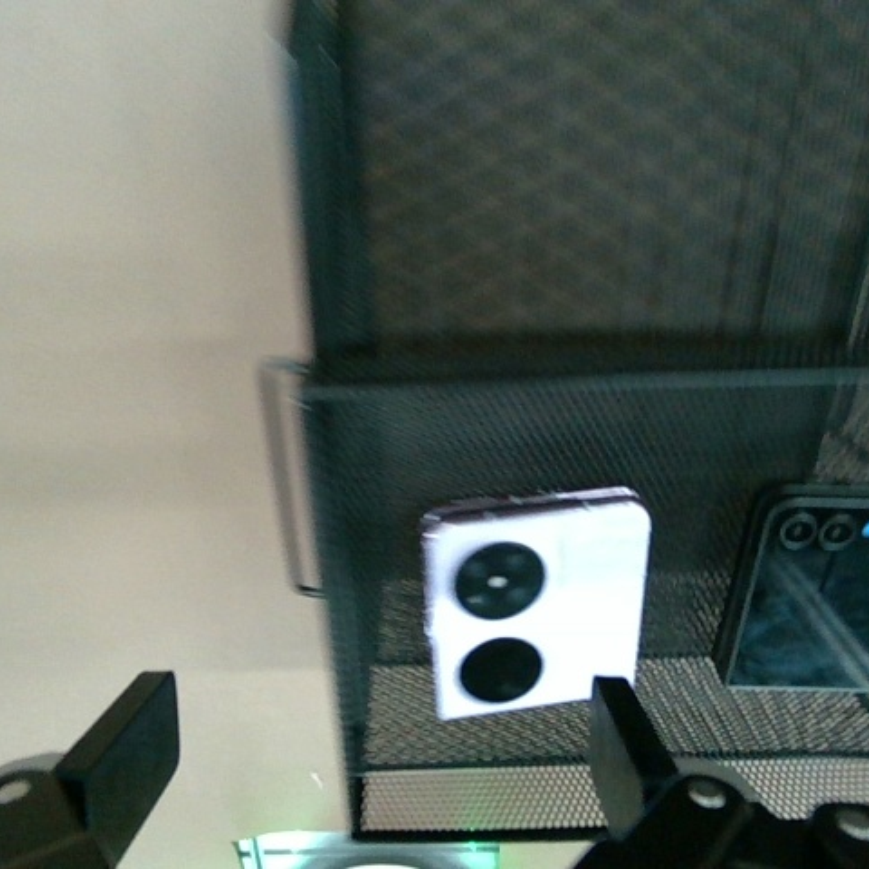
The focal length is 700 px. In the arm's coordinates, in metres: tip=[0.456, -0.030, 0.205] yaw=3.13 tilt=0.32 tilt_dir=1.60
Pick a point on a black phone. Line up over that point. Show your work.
Black phone: pixel (849, 569)
Going straight down, the gripper lands at: (405, 381)
Gap right in the image ≈ 0.156 m
Gap up in the image ≈ -0.020 m
Image right, in the arm's axes = (cos(yaw), sin(yaw)) = (cos(3.13), sin(3.13)) = (-1.000, 0.012)
Image up, in the arm's axes = (-sin(yaw), cos(yaw)) = (-0.012, -1.000)
Move = gap right · image right + gap up · image up = 0.156 · (-1.000, 0.012) + (-0.020) · (-0.012, -1.000) = (-0.156, 0.022) m
Goal = tip + move = (0.456, -0.030) + (-0.156, 0.022) = (0.300, -0.008) m
Length of the move = √((-0.156)² + 0.022²) = 0.158 m
Lined up already (within 0.02 m)? 0.158 ≥ 0.02, so no
